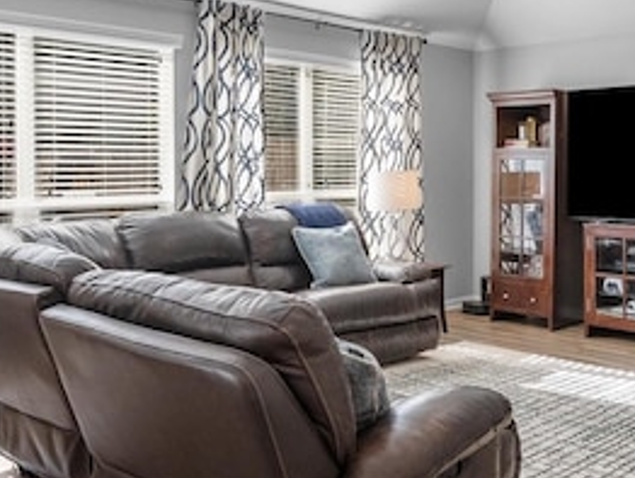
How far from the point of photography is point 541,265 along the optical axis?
22.1 ft

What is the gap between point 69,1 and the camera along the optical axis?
5049 mm

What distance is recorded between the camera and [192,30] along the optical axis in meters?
5.63

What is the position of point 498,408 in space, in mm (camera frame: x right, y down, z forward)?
(551, 509, 2486)

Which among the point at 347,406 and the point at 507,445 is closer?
the point at 347,406

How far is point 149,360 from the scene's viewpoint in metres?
2.25

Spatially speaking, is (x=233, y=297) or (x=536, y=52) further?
(x=536, y=52)

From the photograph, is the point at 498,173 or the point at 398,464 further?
the point at 498,173

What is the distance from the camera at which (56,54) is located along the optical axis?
5094mm

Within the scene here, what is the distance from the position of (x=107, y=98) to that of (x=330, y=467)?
378 cm

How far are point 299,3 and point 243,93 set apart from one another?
2.86 ft

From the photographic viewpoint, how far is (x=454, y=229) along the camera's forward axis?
7621mm

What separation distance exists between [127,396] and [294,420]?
617 millimetres

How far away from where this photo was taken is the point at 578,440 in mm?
3921

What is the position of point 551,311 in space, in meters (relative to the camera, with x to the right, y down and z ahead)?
(1.92, 0.59, 6.64)

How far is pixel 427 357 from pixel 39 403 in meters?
3.13

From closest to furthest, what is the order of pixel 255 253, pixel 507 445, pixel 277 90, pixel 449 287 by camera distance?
pixel 507 445, pixel 255 253, pixel 277 90, pixel 449 287

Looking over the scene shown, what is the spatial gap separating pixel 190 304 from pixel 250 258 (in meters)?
3.03

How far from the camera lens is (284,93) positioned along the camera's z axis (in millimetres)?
6486

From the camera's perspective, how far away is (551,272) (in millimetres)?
6656

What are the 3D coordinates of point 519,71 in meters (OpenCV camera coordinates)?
(1.87, -1.54, 7.32)

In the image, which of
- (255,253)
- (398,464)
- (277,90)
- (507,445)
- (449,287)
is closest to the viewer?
(398,464)

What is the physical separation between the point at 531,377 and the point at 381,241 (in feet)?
7.16
